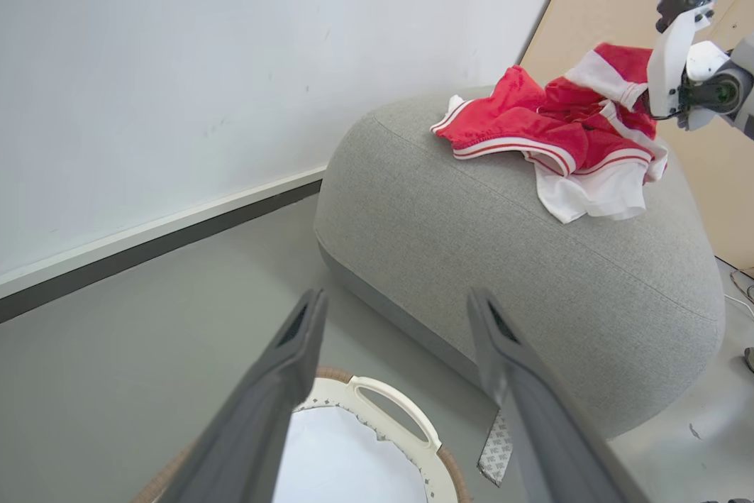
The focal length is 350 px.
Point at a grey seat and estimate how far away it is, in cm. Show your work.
Location: (502, 248)
Edge pixels: (327, 173), (724, 329)
Size in pixels = sqrt((724 - 327)^2 + (329 - 173)^2) = 427 px
Actual size ≈ 53.8 cm
Depth = focal length * actual size / size in pixels = 350 * 53.8 / 427 = 44.1 cm
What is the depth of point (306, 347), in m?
0.09
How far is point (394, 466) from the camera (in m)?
0.38
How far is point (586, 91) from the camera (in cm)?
40.9
